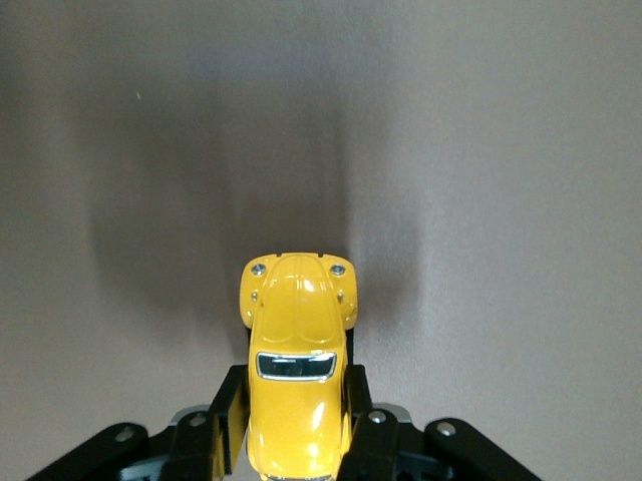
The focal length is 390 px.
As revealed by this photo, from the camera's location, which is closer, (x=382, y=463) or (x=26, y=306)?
(x=382, y=463)

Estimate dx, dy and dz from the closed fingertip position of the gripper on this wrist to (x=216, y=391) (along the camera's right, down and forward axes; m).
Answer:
(-0.039, 0.010, 0.017)

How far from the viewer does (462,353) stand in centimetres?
17.7

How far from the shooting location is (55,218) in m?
0.168

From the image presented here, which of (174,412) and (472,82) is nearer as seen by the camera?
(472,82)

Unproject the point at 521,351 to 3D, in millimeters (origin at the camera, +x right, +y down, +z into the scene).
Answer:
(90, 50, 176)

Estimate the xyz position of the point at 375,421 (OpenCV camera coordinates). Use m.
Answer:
(0.015, 0.053, 0.114)

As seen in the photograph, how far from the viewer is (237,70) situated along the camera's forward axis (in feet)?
0.519

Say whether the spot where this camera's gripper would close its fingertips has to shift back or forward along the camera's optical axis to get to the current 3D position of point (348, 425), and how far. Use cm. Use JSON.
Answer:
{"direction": "back", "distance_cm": 2.7}

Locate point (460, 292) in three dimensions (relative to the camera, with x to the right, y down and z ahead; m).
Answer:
(0.061, 0.022, 0.172)

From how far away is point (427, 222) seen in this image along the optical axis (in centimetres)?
16.7

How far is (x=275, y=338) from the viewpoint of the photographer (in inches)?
5.06

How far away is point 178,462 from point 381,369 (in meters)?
0.108

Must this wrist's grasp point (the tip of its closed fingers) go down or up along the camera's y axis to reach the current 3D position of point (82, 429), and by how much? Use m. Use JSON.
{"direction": "down", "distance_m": 0.030}

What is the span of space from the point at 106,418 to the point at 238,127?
5.90 inches

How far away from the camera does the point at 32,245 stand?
17.0 cm

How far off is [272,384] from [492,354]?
0.107m

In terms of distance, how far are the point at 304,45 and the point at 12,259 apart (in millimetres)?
158

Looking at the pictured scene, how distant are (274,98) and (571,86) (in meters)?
0.122

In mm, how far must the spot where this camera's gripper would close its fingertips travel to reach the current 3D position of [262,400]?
40

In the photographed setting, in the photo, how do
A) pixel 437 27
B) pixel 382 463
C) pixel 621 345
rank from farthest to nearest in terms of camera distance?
pixel 621 345, pixel 437 27, pixel 382 463

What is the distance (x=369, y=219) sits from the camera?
167 mm

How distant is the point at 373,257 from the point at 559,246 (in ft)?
0.267

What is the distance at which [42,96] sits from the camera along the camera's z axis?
0.524ft

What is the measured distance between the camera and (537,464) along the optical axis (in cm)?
18.6

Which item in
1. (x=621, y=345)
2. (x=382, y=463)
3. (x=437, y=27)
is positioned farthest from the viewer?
(x=621, y=345)

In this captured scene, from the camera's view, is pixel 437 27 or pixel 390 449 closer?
pixel 390 449
